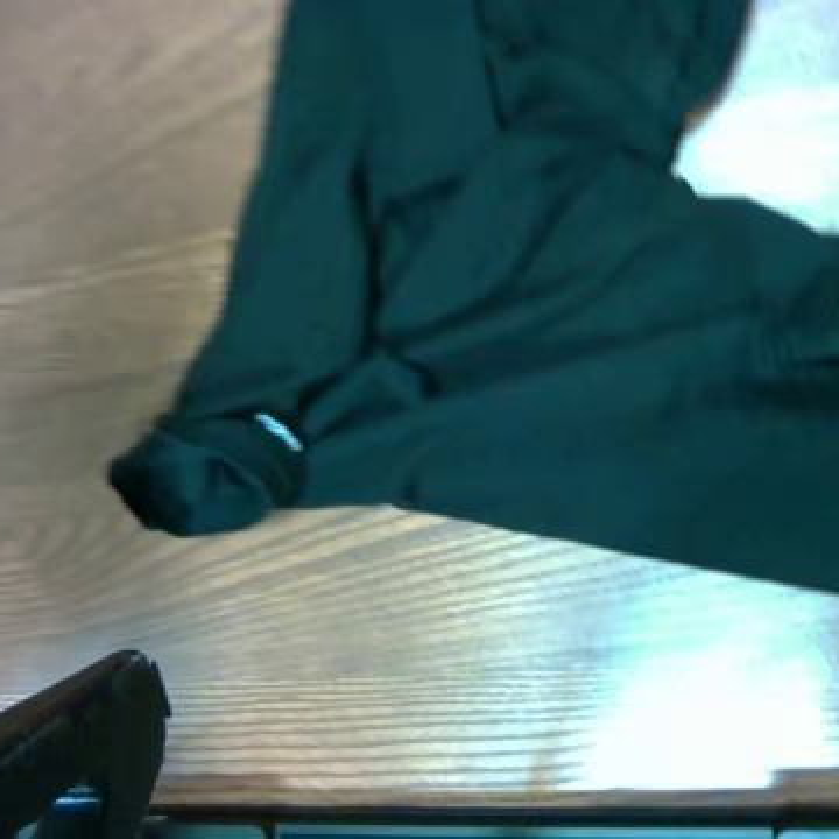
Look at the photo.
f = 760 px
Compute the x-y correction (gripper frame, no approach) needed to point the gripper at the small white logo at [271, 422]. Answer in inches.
Move the gripper 5.4 inches to the left and 4.2 inches down.
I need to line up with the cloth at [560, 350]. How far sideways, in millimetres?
My estimate is 21 millimetres to the right.
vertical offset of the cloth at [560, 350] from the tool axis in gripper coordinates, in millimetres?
The up/down move of the end effector in its own frame that lines it up with the cloth at [560, 350] is 62 millimetres down.
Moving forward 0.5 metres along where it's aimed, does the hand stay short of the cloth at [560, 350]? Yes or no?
No
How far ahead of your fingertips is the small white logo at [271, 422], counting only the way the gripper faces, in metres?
Approx. 0.310 metres.
